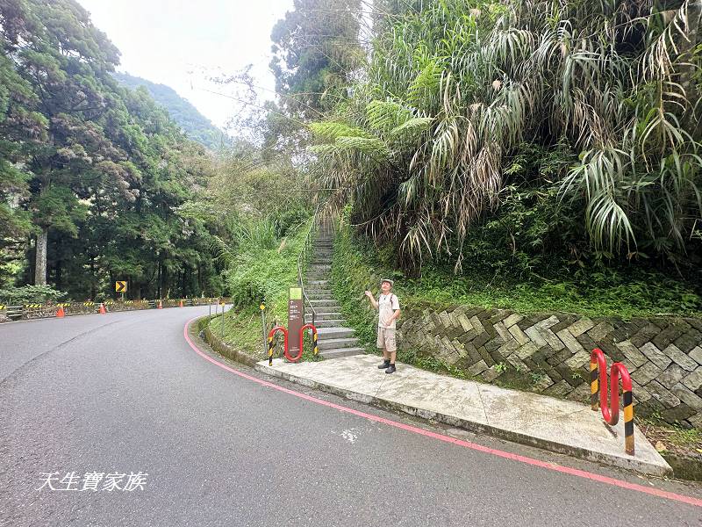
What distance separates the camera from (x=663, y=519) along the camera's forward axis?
217 centimetres

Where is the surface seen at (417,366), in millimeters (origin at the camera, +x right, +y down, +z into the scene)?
(1172, 1825, 5582)

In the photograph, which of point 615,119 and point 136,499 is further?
point 615,119

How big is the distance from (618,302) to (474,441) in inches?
113

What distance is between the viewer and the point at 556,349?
4176 mm

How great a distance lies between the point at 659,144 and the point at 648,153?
6.3 inches

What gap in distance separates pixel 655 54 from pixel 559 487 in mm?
5113

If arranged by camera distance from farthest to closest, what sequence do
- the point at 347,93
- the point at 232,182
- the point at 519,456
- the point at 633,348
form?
the point at 232,182
the point at 347,93
the point at 633,348
the point at 519,456

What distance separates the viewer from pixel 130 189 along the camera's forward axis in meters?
23.1

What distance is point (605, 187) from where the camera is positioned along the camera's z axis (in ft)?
12.9

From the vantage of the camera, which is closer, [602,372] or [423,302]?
[602,372]

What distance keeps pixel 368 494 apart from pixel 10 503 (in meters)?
2.50

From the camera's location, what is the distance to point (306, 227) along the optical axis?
10.9 meters

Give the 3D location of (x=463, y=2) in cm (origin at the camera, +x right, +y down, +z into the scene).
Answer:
(213, -494, 597)

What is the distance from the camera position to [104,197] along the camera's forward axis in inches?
931

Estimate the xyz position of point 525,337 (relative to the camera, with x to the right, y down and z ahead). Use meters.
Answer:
(2.45, 1.04, 4.44)

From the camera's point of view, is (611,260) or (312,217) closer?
(611,260)

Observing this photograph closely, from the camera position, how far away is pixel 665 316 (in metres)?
3.69

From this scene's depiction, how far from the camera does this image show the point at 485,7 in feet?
18.5

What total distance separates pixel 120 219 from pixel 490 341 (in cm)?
2768

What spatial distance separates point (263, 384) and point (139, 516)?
3065 mm

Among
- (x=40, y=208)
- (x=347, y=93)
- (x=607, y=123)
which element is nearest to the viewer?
(x=607, y=123)

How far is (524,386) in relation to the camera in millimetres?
4348
